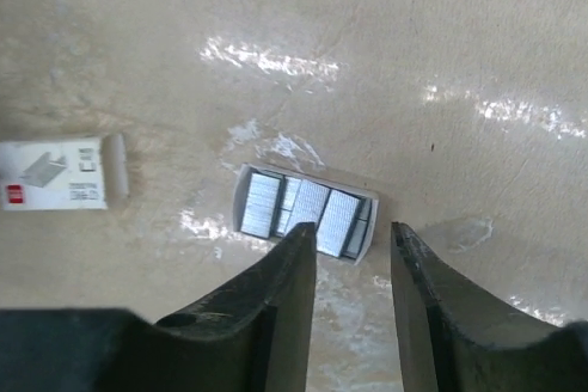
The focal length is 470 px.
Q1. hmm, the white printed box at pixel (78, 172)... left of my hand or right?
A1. left

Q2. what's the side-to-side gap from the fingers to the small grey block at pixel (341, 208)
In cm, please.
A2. 0.5 cm to the left

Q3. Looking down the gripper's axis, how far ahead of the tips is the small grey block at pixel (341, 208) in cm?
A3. roughly 2.9 cm

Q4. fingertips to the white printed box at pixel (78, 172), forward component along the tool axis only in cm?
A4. roughly 4.8 cm

